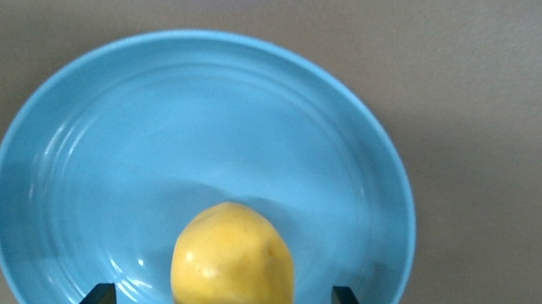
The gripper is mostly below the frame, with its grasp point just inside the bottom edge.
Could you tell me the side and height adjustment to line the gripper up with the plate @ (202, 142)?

The sideways and vertical offset from the gripper's axis to the plate is 1 cm left and 7 cm up.

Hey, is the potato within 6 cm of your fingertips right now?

yes

